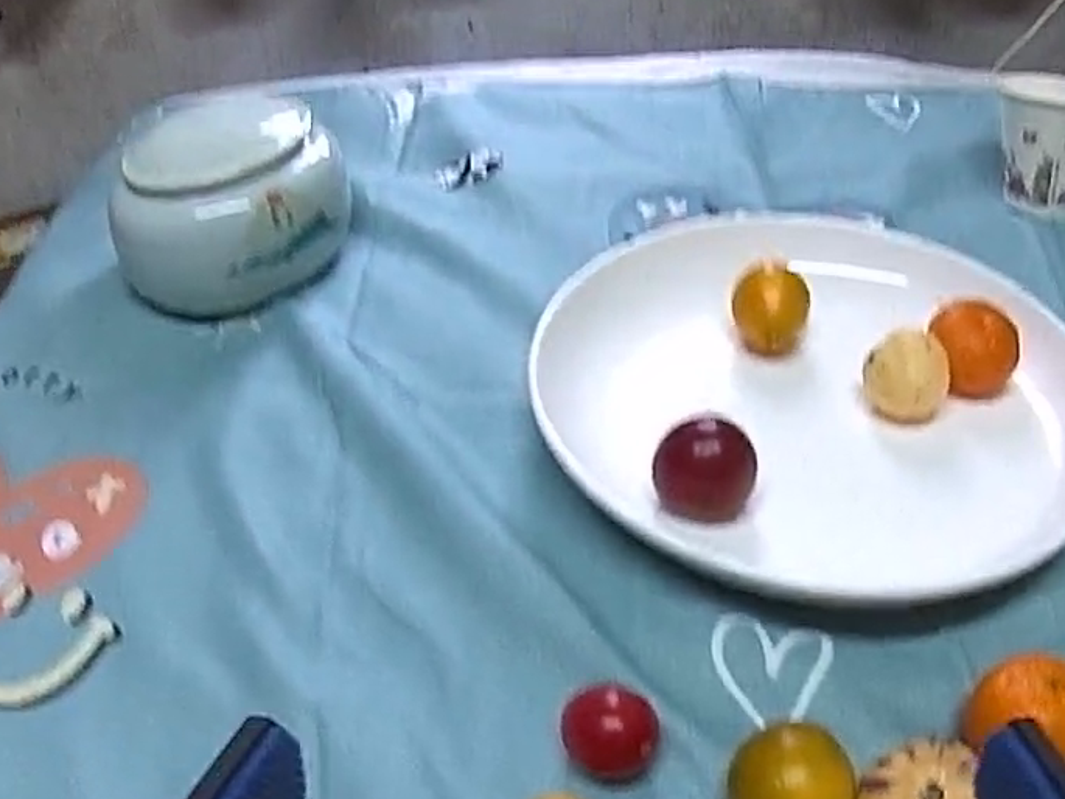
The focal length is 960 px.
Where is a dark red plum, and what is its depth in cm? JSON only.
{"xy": [703, 468], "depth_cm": 34.5}
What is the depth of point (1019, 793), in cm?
10.0
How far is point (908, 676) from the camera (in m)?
0.318
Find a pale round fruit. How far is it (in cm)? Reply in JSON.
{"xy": [905, 375], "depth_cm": 39.1}
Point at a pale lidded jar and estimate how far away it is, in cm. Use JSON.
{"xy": [229, 204], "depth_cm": 42.5}
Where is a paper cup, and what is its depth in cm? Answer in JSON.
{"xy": [1050, 145], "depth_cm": 52.5}
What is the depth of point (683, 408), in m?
0.412
